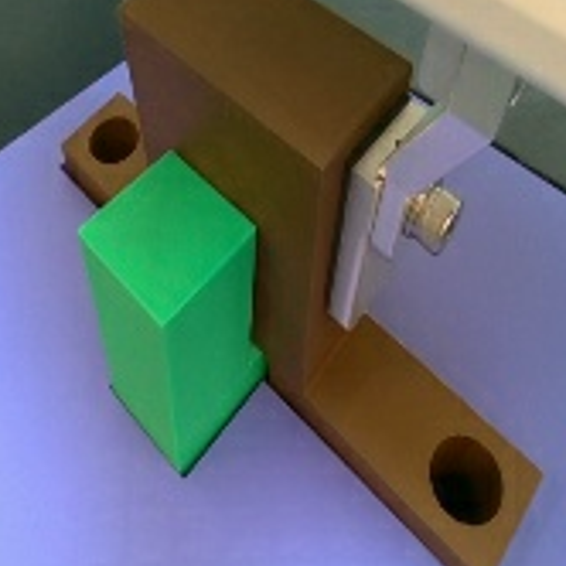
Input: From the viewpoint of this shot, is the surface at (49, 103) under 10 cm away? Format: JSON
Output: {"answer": false}
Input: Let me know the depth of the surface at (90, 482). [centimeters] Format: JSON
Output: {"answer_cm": 15}
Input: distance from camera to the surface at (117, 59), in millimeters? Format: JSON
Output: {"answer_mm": 325}
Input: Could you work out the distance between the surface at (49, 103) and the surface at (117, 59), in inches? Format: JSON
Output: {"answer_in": 2}
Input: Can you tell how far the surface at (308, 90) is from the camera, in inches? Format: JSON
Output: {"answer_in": 4}
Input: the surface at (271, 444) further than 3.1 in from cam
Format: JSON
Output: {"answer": true}
